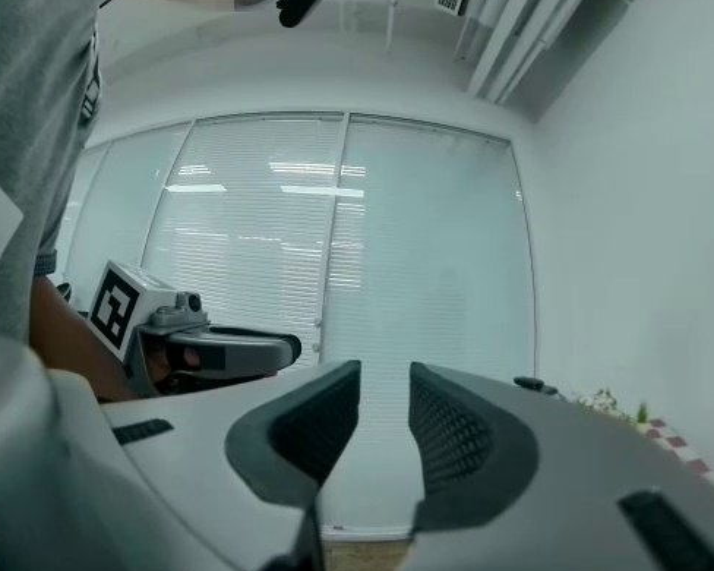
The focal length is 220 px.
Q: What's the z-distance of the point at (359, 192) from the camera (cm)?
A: 102.0
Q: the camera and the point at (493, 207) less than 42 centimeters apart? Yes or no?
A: No.
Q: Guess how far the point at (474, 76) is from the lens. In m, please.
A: 0.933
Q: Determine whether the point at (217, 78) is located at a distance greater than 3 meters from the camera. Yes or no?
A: No.
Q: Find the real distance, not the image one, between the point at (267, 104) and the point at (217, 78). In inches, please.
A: 27.3
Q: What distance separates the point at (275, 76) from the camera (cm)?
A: 111.1
